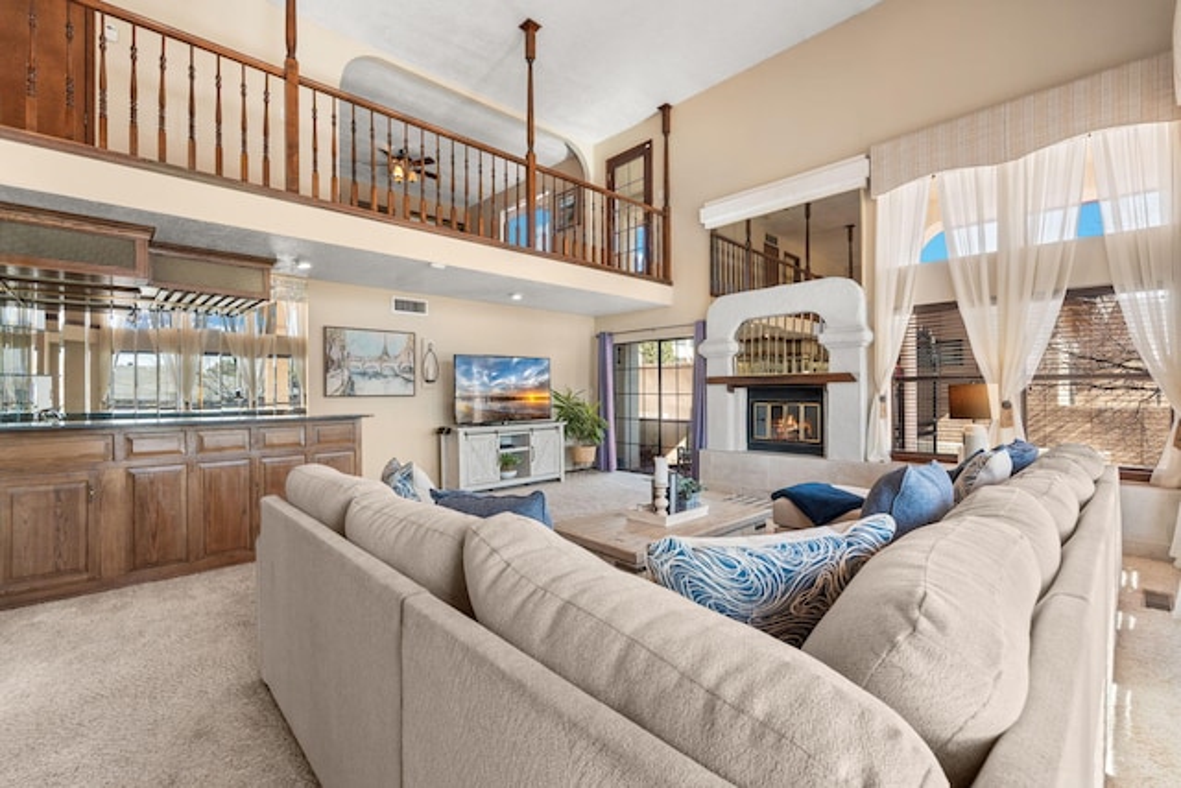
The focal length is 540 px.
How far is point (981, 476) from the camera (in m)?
2.128
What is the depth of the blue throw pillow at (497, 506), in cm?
158.7
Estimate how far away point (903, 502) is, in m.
1.775
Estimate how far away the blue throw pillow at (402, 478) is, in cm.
196.0
